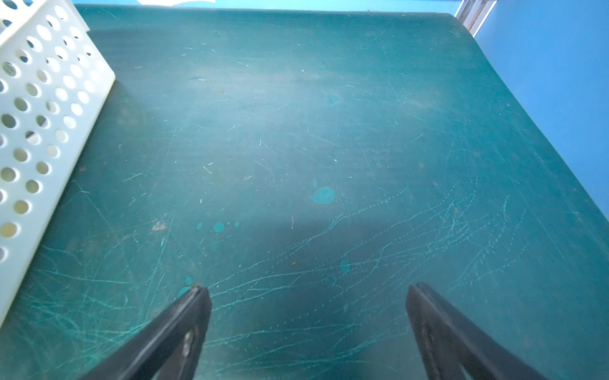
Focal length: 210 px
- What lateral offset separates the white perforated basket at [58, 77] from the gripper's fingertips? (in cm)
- Roughly 19.9 cm left for the white perforated basket at [58, 77].
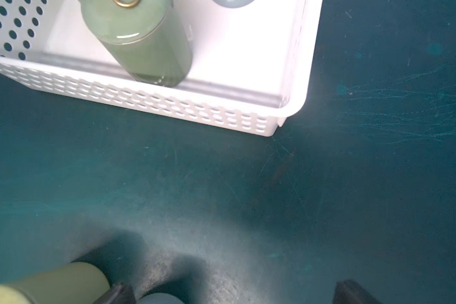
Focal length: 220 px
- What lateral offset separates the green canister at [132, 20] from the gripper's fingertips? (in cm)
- Roughly 8.7 cm left for the green canister at [132, 20].
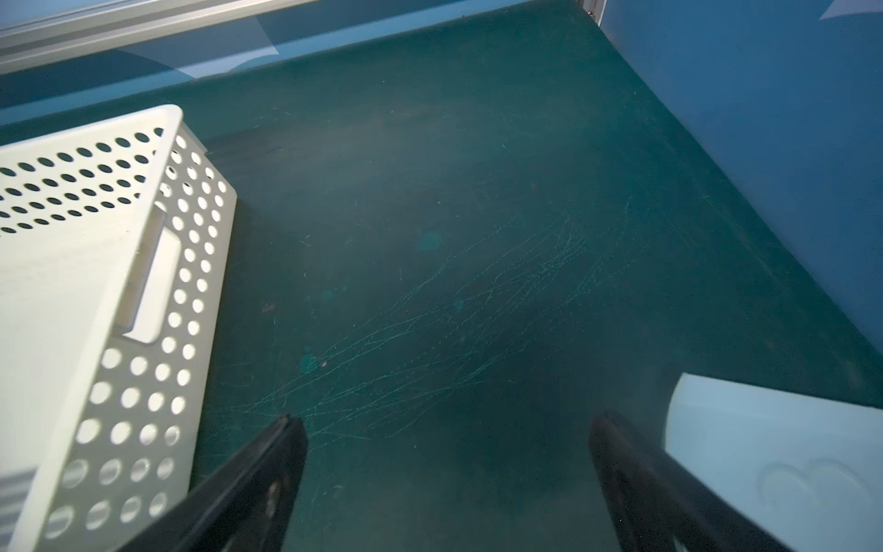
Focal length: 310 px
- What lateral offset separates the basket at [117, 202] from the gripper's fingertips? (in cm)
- Roughly 29.5 cm left for the basket at [117, 202].
